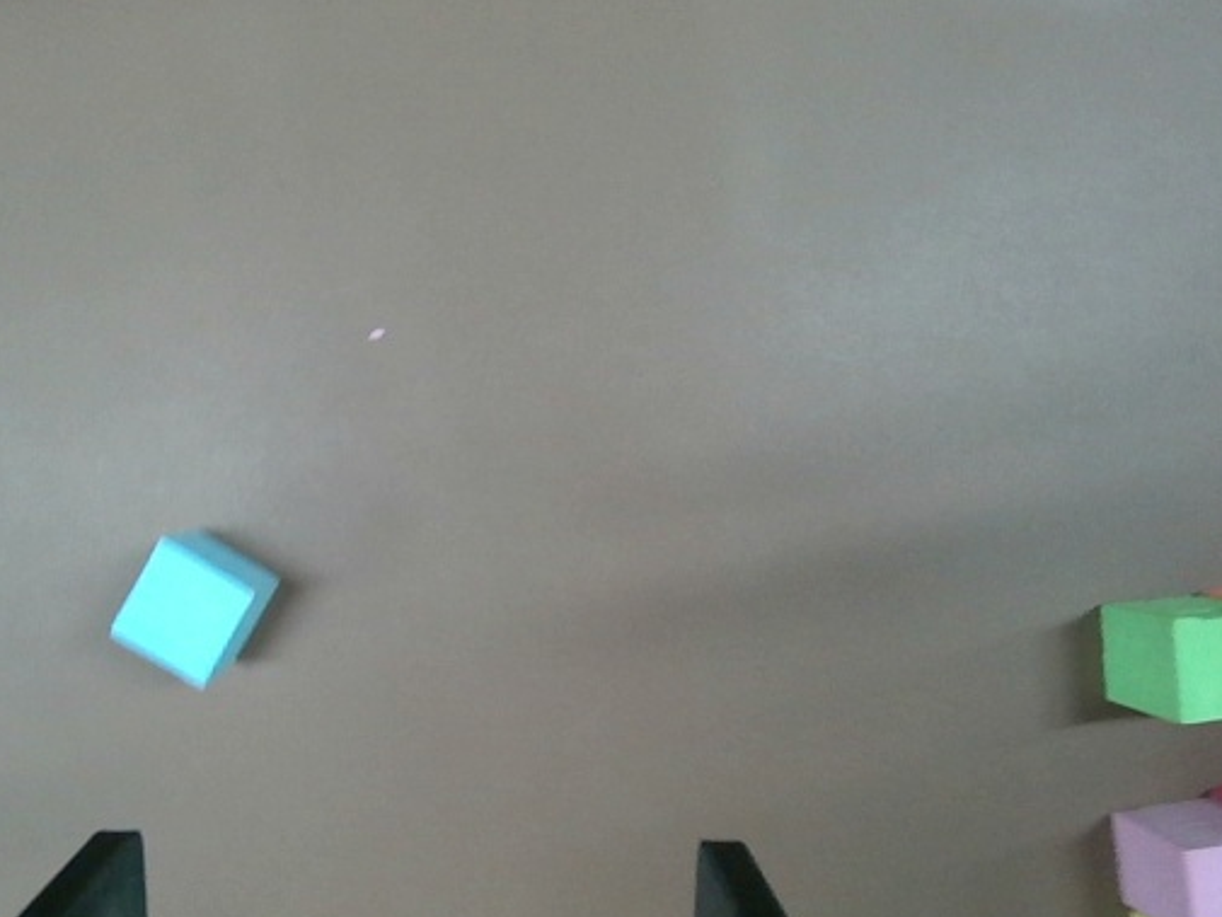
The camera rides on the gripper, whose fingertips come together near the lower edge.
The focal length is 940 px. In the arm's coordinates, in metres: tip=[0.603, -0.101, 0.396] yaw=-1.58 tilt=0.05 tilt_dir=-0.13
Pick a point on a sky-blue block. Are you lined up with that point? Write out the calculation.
Sky-blue block: pixel (197, 601)
Where the gripper would land: (462, 611)
Offset right in the image ≈ -0.141 m
Offset up in the image ≈ 0.016 m
Image right, in the arm's axes = (cos(yaw), sin(yaw)) = (cos(-1.58), sin(-1.58)) = (-0.009, -1.000)
Image up, in the arm's axes = (-sin(yaw), cos(yaw)) = (1.000, -0.009)
Move = offset right · image right + offset up · image up = -0.141 · (-0.009, -1.000) + 0.016 · (1.000, -0.009) = (0.017, 0.141) m
Target = tip + move = (0.603, -0.101) + (0.017, 0.141) = (0.620, 0.040) m
Distance to move = √(0.017² + 0.141²) = 0.142 m
Lined up (within 0.02 m)? 0.142 ≥ 0.02, so no
